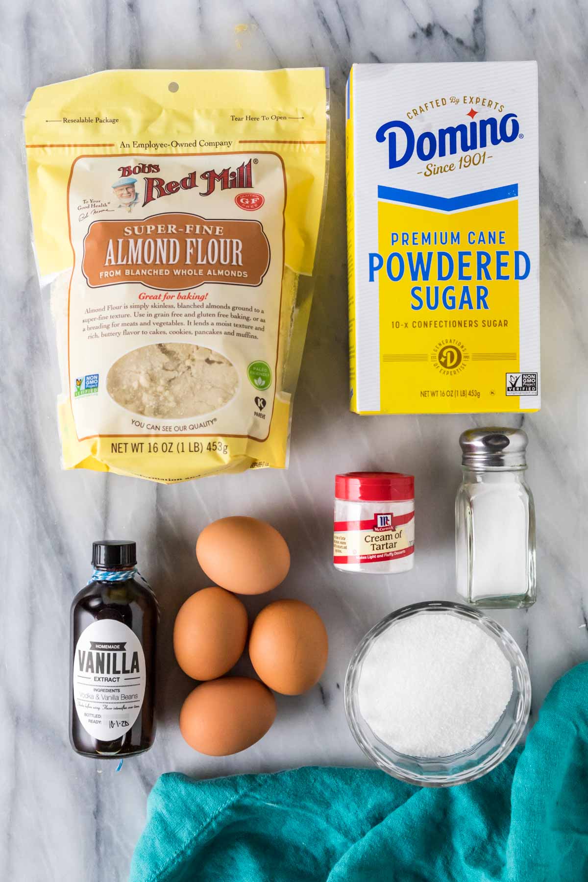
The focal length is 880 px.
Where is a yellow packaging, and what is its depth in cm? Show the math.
Pixel: (176, 262)
Edges: (169, 480), (183, 71)
Size in the image = √((183 − 169)² + (480 − 71)²) = 409 px
Actual size ≈ 21.6 cm
Depth = focal length × actual size / size in the image = 880 × 21.6 / 409 = 46.5 cm
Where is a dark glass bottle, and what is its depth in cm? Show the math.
Pixel: (112, 658)
Edges: (112, 758), (115, 542)
Size in the image = √((115 − 112)² + (758 − 542)²) = 216 px
Actual size ≈ 11.5 cm
Depth = focal length × actual size / size in the image = 880 × 11.5 / 216 = 46.9 cm
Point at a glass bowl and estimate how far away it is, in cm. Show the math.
Pixel: (457, 761)
Edges: (364, 750), (525, 664)
Size in the image = √((525 − 364)² + (750 − 664)²) = 183 px
Actual size ≈ 9.9 cm
Depth = focal length × actual size / size in the image = 880 × 9.9 / 183 = 47.6 cm
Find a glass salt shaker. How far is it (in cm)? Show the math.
Pixel: (495, 521)
Edges: (492, 428), (497, 606)
Size in the image = √((497 − 492)² + (606 − 428)²) = 178 px
Actual size ≈ 9.9 cm
Depth = focal length × actual size / size in the image = 880 × 9.9 / 178 = 48.9 cm
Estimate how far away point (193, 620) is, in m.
0.465
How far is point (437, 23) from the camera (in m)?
0.509
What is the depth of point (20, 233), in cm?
51.2
